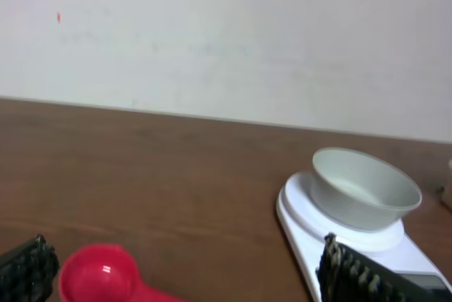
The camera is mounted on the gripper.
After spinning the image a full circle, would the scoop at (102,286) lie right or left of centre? left
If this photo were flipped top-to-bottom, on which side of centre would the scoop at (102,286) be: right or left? left
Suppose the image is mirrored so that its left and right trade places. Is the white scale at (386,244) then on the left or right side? left
